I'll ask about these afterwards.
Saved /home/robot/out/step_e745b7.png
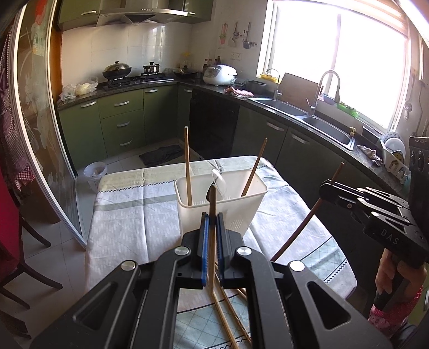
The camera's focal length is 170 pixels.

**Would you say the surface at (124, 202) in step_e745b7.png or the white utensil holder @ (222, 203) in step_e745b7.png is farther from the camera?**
The surface at (124, 202) in step_e745b7.png

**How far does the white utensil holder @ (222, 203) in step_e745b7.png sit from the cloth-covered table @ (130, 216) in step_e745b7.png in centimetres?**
Roughly 26.0 cm

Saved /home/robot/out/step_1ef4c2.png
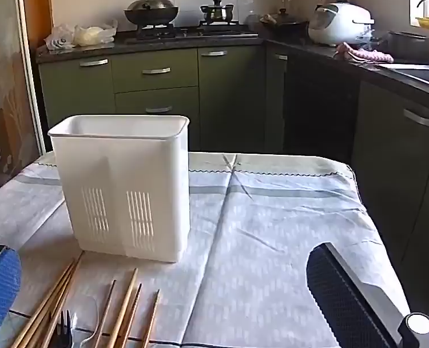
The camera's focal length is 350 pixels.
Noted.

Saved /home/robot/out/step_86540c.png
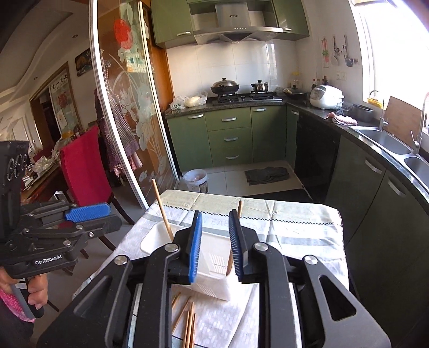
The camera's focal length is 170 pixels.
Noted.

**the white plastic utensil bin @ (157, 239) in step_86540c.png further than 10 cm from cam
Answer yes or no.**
Yes

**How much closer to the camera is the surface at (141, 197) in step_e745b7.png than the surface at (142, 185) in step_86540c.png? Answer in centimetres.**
64.9 cm

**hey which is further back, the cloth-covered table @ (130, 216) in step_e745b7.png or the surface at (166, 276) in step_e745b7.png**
The cloth-covered table @ (130, 216) in step_e745b7.png

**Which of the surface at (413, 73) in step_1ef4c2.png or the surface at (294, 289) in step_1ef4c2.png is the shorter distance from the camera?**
The surface at (294, 289) in step_1ef4c2.png

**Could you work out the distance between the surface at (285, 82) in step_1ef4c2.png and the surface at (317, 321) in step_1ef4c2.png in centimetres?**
Roughly 154.9 cm

